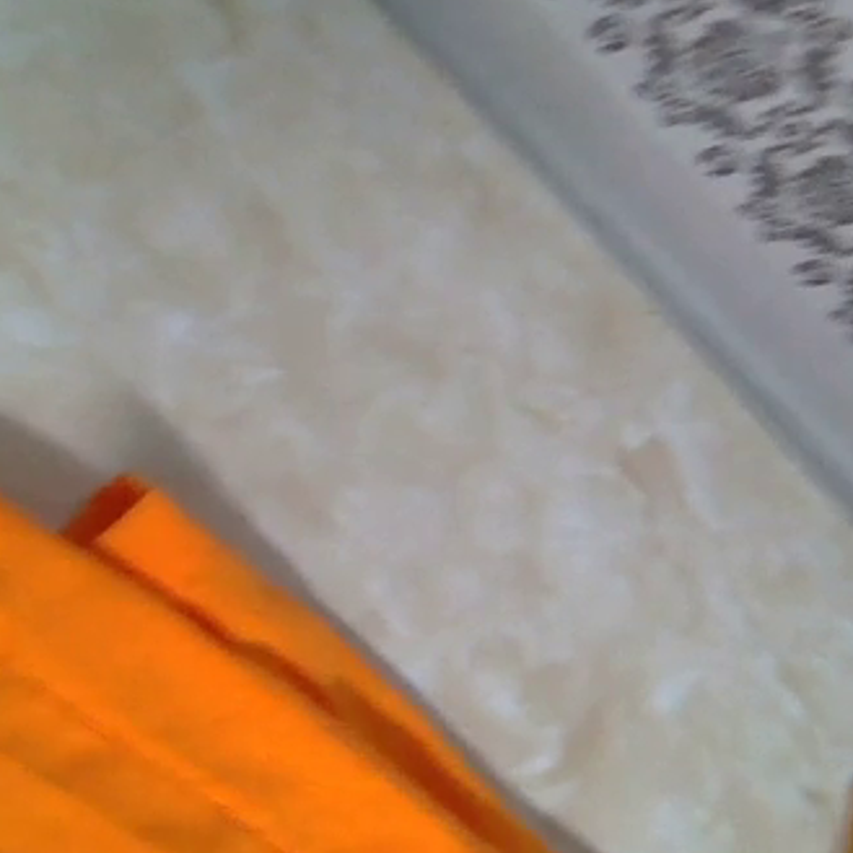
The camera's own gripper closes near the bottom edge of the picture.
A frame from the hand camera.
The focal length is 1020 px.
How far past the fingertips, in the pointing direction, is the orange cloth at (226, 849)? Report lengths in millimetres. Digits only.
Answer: 112
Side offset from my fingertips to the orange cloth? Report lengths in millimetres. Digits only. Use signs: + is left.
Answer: 41
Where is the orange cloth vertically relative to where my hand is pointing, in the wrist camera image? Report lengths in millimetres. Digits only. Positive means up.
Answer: -128
